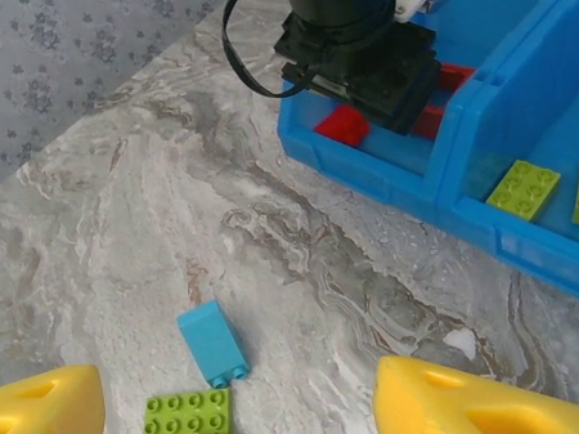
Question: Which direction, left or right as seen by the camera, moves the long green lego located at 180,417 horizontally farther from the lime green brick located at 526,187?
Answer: Left

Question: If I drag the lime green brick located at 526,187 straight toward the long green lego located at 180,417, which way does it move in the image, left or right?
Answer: Left

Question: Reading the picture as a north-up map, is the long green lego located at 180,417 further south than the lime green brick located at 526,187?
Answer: Yes

